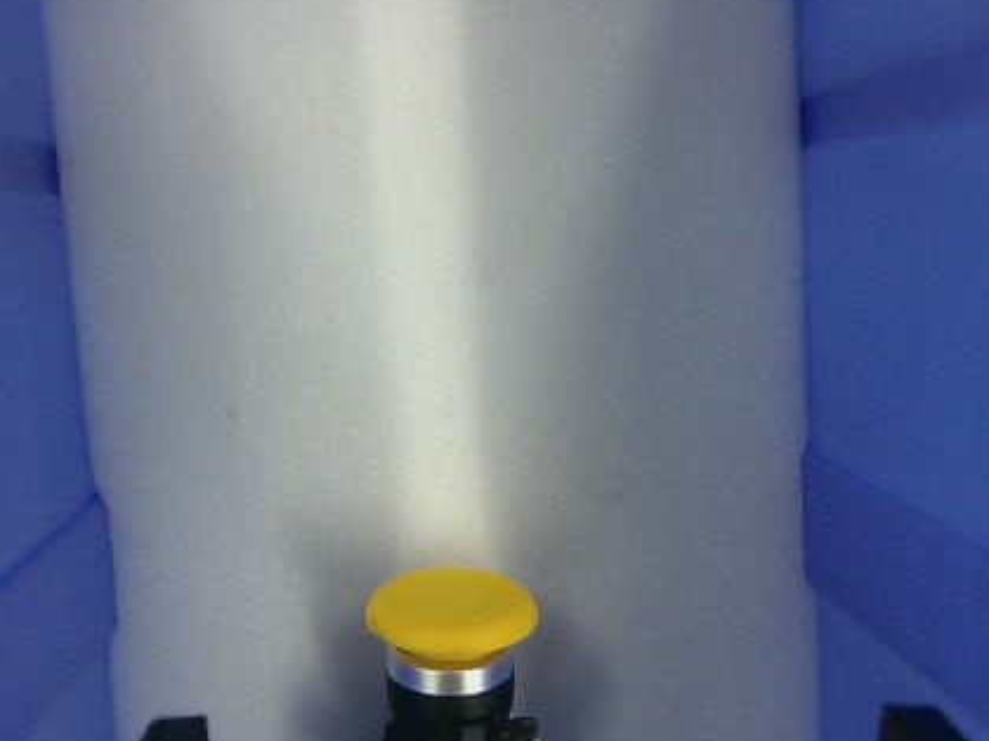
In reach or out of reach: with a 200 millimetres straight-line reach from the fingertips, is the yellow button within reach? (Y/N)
Y
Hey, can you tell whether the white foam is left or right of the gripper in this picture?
left
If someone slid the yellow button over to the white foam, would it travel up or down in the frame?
up
